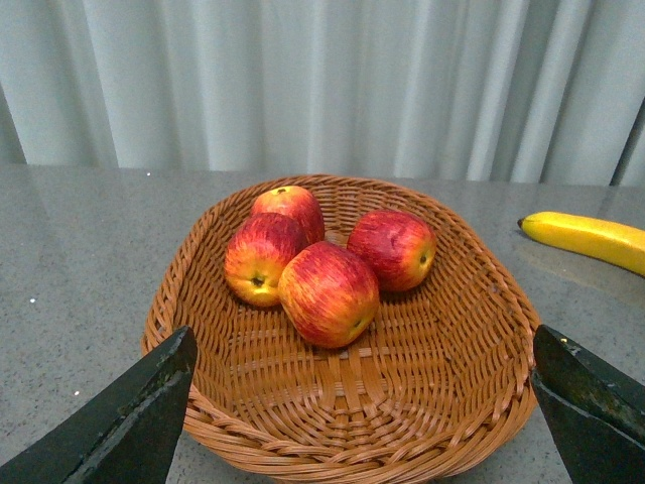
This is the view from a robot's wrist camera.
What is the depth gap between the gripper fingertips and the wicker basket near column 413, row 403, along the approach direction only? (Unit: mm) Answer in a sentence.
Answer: Moving straight along its axis, the tool tip reaches the level of the wicker basket near column 413, row 403 after 90mm.
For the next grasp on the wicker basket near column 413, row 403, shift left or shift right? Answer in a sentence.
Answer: Measured against the claw, the wicker basket near column 413, row 403 lies right.
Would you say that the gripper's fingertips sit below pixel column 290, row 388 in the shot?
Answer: No.
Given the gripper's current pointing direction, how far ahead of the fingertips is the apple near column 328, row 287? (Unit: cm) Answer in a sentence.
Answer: The approach-axis offset between the TCP and the apple near column 328, row 287 is 13cm.
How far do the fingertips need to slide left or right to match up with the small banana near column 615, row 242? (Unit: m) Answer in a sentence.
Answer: The lateral move that lines the hand up with the small banana near column 615, row 242 is 0.30m right.
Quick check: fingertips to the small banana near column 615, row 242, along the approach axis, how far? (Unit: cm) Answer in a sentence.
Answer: The along-axis distance from the fingertips to the small banana near column 615, row 242 works out to 29cm.
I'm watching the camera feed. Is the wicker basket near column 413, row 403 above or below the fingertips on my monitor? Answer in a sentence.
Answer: In the image, the wicker basket near column 413, row 403 is below the fingertips.
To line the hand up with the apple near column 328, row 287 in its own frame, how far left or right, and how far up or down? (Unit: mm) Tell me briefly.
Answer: You'd move 5mm left and 82mm down.
